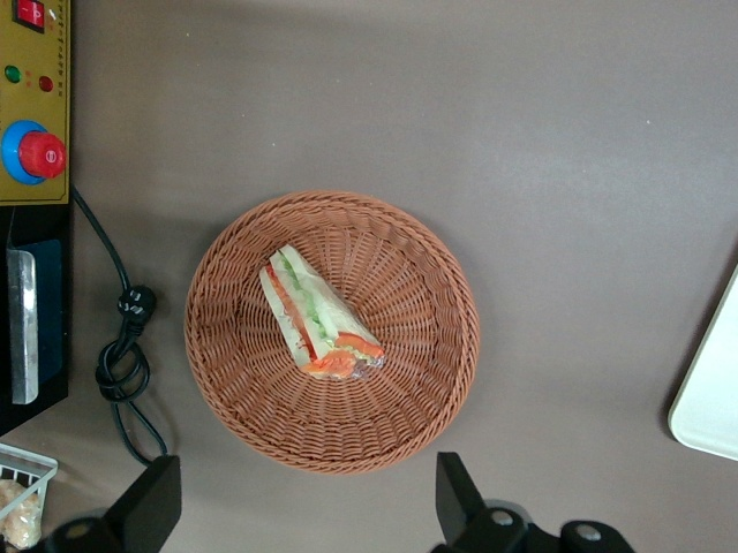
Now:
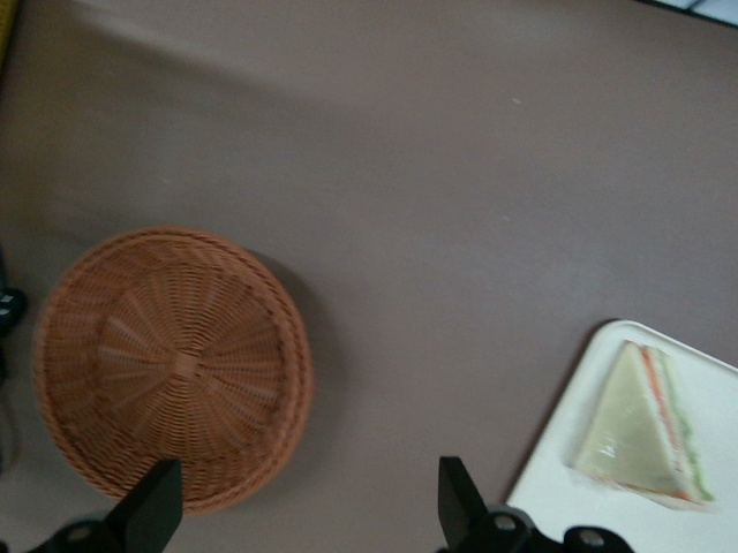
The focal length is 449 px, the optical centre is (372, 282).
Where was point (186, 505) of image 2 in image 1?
[370, 461]
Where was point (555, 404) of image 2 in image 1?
[713, 306]
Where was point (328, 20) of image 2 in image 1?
out of view
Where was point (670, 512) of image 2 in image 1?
out of view
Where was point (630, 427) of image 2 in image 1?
out of view
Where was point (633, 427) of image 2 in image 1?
out of view
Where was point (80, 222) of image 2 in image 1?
[190, 205]
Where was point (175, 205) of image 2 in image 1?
[289, 169]
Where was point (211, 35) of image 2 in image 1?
out of view
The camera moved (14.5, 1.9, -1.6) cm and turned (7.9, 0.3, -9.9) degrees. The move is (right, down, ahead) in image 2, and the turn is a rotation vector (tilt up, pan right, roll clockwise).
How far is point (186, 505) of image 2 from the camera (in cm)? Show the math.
In image 1: (370, 461)
Lens distortion: small
Without the rotation = (370, 461) rotated by (-7.9, -0.3, 9.9) degrees = (329, 534)
Shift in x = 329 - 186 = 143 px
Pixels from centre = 329 - 372 = -43 px
Depth = (focal length × move right - pixels from centre × move ahead) / shift = (449 × 14.5 - (-43) × (-1.6)) / 143 = (6510.5 - 68.8) / 143 = 6441.7 / 143 = 45.0 cm
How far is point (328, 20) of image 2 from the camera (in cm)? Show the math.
In image 1: out of view, so can't triangulate
Estimated depth ≈ 47.6 cm
